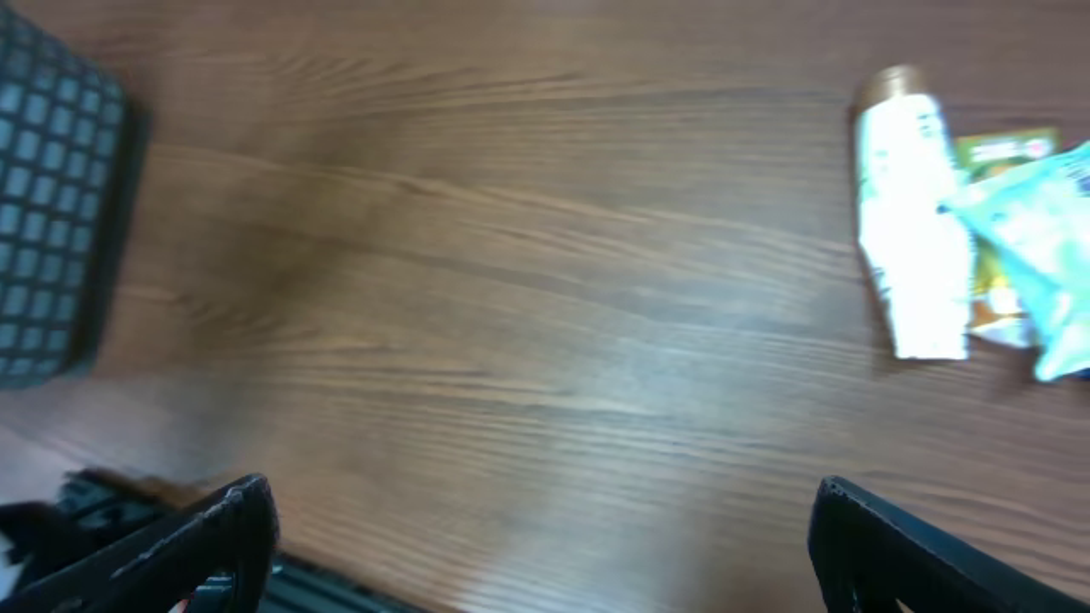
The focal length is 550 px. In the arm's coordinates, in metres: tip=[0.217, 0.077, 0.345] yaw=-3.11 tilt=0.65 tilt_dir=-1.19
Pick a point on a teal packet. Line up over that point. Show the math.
Teal packet: at (1024, 206)
Going straight down, the gripper lands at: (653, 425)
Gap right in the image ≈ 0.231 m
Gap up in the image ≈ 0.138 m
Image right, in the arm's axes = (cos(yaw), sin(yaw)) = (cos(-3.11), sin(-3.11)) = (-1.000, -0.032)
Image up, in the arm's axes = (-sin(yaw), cos(yaw)) = (0.032, -1.000)
Move = gap right × image right + gap up × image up = 0.231 × (-1.000, -0.032) + 0.138 × (0.032, -1.000) = (-0.227, -0.145) m
Target = tip + move = (0.217, 0.077) + (-0.227, -0.145) = (-0.010, -0.068) m
Distance to move = √((-0.227)² + (-0.145)²) = 0.269 m
Lined up already (within 0.02 m)? 0.269 ≥ 0.02, so no
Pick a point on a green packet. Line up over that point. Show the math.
Green packet: at (997, 152)
Going straight down, the gripper lands at: (653, 425)
Gap right in the image ≈ 0.234 m
Gap up in the image ≈ 0.186 m
Image right, in the arm's axes = (cos(yaw), sin(yaw)) = (cos(-3.11), sin(-3.11)) = (-1.000, -0.032)
Image up, in the arm's axes = (-sin(yaw), cos(yaw)) = (0.032, -1.000)
Move = gap right × image right + gap up × image up = 0.234 × (-1.000, -0.032) + 0.186 × (0.032, -1.000) = (-0.228, -0.193) m
Target = tip + move = (0.217, 0.077) + (-0.228, -0.193) = (-0.011, -0.116) m
Distance to move = √((-0.228)² + (-0.193)²) = 0.299 m
Lined up already (within 0.02 m)? 0.299 ≥ 0.02, so no
